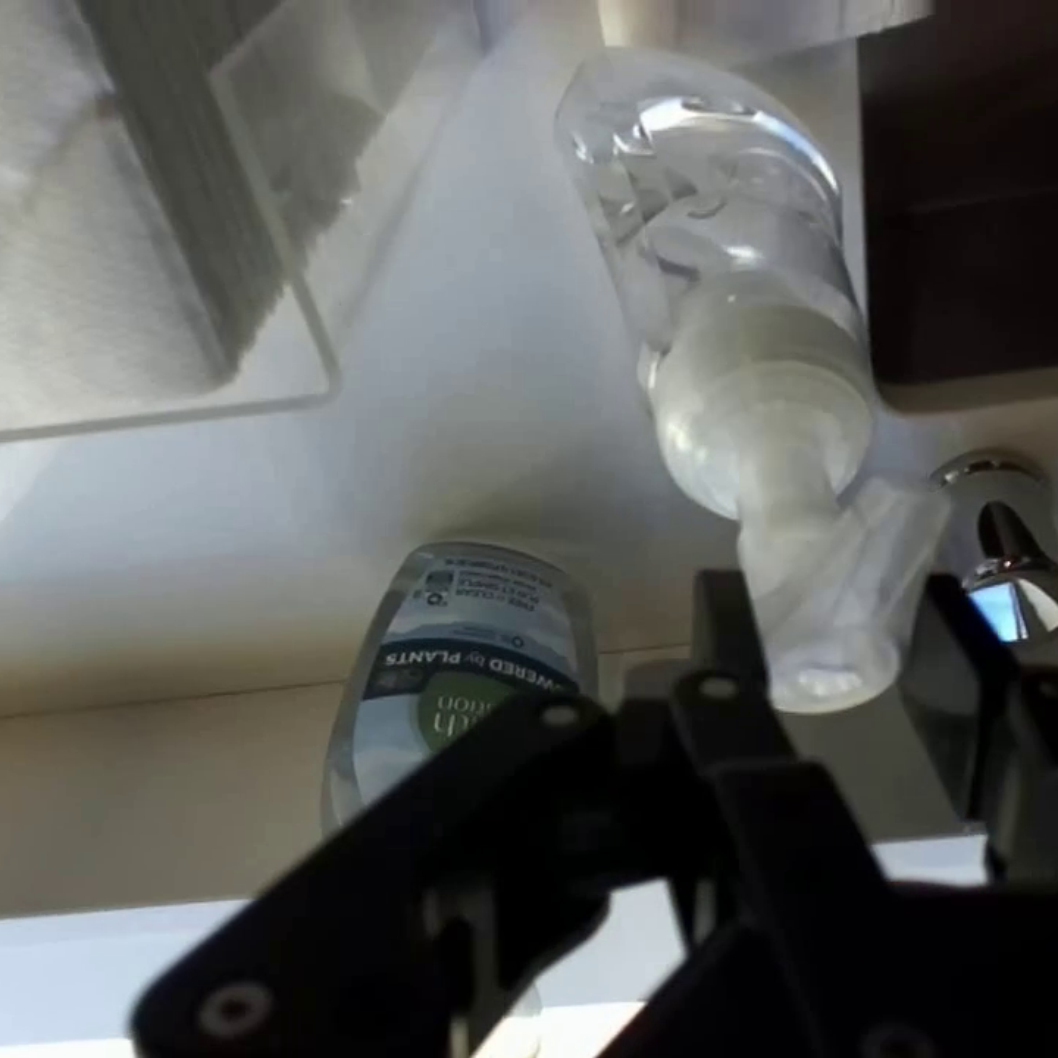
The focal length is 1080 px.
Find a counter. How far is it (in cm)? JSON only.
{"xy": [445, 353], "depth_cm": 36.1}
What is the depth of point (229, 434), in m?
0.385
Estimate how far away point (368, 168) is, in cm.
22.0
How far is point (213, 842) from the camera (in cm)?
41.2
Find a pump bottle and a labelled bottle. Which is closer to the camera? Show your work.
Pump bottle: at (710, 221), depth ≈ 24.0 cm
Labelled bottle: at (468, 667), depth ≈ 36.1 cm
Comparison: 24.0 < 36.1
Closer: pump bottle
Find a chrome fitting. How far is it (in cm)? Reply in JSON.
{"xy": [1008, 548], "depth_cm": 35.3}
